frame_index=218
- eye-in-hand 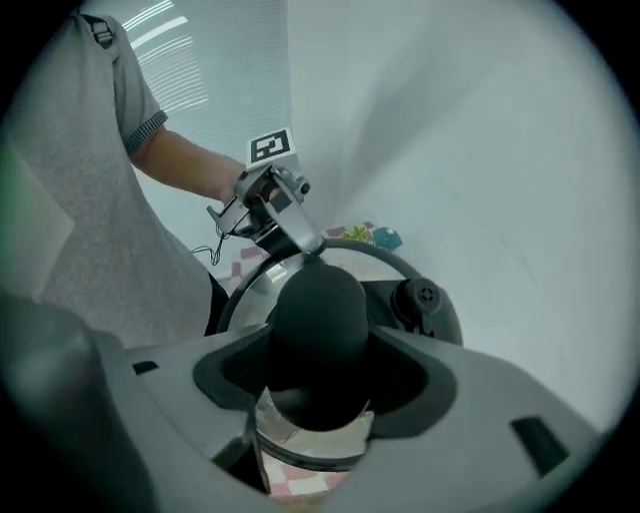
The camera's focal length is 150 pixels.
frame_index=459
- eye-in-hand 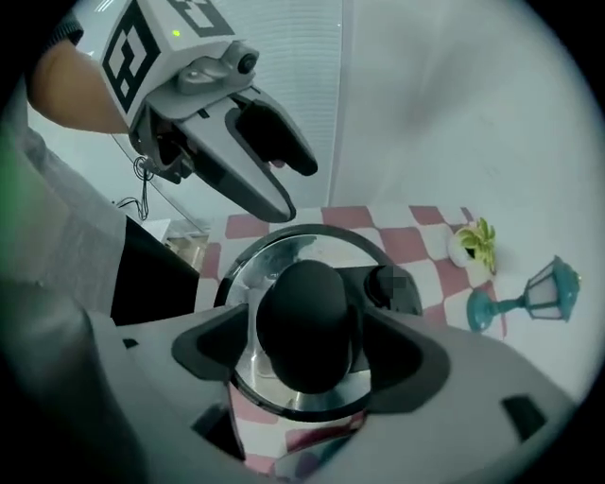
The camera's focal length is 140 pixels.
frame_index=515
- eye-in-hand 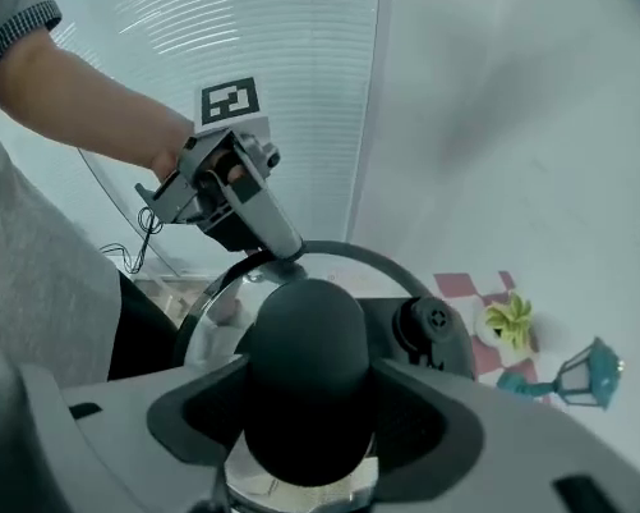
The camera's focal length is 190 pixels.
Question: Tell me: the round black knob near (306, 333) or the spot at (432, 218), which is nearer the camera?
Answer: the round black knob near (306, 333)

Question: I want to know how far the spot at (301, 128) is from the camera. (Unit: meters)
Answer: 0.503 meters

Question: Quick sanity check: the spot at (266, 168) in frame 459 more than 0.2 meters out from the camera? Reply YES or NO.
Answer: NO

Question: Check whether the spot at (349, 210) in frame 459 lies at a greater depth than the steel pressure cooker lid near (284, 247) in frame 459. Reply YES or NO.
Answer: YES

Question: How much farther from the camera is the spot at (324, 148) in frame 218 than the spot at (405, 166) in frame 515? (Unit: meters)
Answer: 0.128 meters

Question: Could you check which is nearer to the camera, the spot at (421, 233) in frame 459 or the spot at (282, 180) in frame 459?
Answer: the spot at (421, 233) in frame 459

